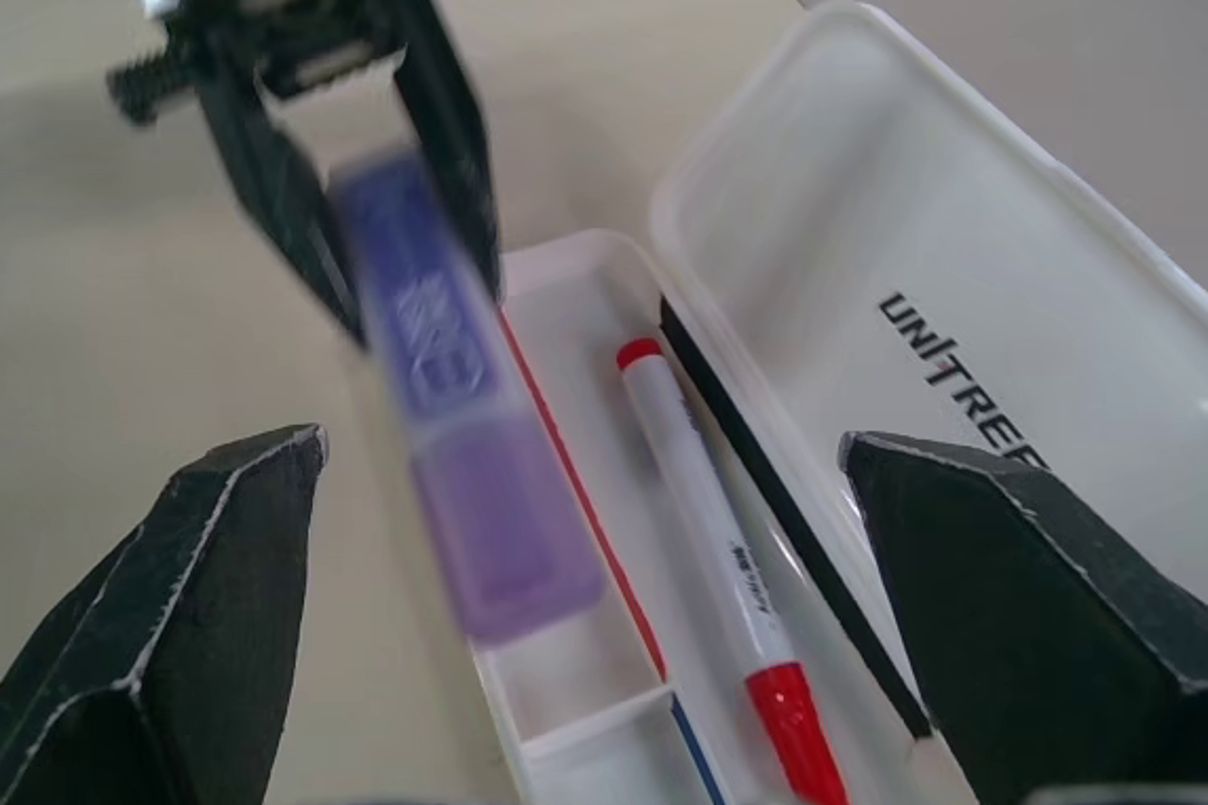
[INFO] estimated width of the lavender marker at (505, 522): 2.4 centimetres
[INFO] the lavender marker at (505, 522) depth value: 15.0 centimetres
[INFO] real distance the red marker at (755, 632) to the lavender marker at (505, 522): 8.1 centimetres
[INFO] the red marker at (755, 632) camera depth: 19.6 centimetres
